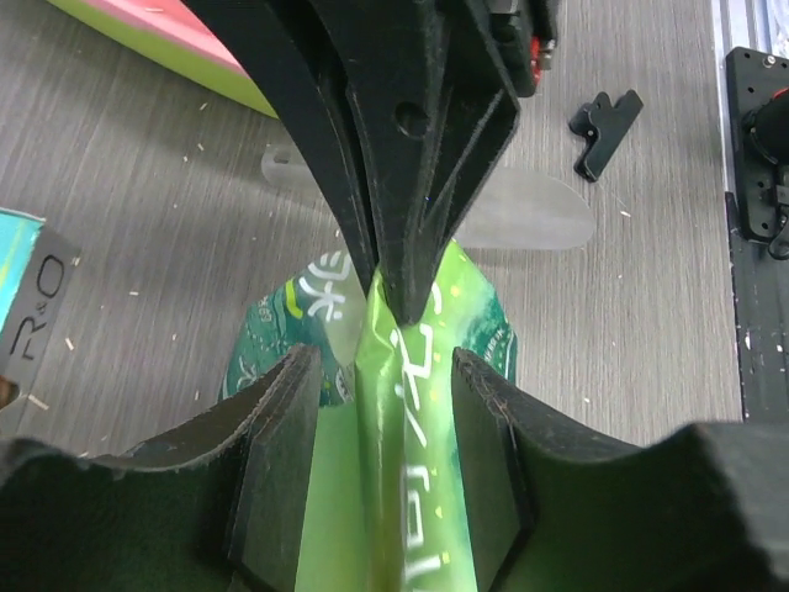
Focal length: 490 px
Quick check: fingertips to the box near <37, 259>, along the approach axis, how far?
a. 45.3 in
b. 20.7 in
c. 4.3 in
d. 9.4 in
c. 4.3 in

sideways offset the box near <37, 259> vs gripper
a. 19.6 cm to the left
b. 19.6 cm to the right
a. 19.6 cm to the left

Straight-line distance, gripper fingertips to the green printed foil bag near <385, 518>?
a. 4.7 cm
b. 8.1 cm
a. 4.7 cm

